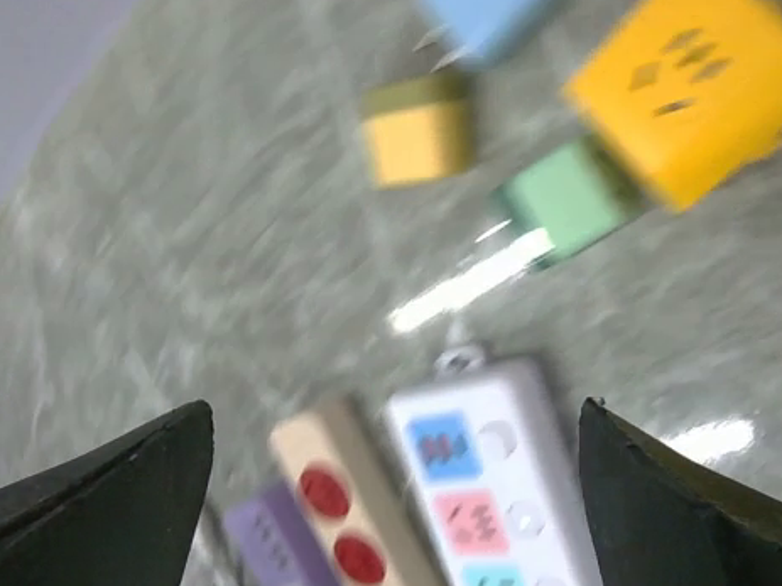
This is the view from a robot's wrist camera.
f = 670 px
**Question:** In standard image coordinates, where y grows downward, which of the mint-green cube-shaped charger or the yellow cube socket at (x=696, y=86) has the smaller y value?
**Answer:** the yellow cube socket

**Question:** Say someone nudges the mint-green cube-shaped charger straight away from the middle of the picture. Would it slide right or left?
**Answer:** right

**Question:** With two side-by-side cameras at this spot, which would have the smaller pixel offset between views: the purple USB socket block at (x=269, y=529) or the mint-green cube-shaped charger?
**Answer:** the purple USB socket block

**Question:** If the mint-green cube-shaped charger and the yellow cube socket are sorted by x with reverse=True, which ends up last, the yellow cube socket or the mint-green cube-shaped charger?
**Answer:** the mint-green cube-shaped charger

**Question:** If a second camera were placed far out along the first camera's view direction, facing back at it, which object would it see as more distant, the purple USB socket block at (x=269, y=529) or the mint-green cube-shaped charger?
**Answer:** the mint-green cube-shaped charger

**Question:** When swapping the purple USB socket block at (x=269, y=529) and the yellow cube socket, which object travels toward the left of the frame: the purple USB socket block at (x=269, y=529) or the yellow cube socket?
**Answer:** the yellow cube socket

